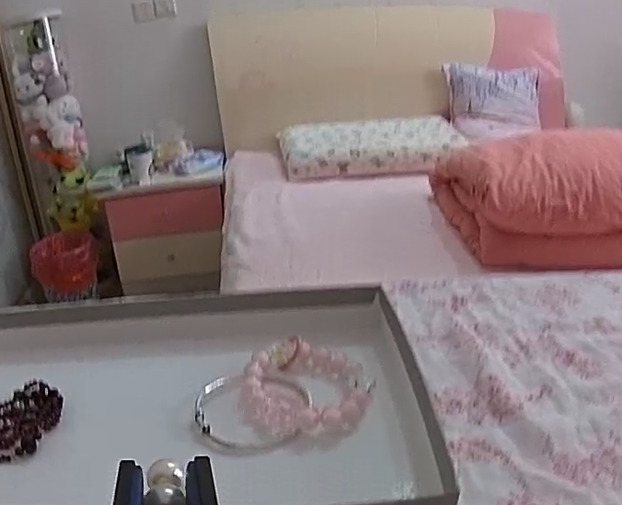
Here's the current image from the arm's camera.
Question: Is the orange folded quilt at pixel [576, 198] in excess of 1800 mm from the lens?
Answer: No

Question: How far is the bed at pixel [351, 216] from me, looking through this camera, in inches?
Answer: 60.9 in

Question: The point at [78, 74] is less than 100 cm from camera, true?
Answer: No

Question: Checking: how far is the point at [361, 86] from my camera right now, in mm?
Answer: 2215 mm

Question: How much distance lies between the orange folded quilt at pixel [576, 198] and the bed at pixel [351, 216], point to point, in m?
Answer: 0.624 m

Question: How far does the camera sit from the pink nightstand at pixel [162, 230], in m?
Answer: 2.047 m

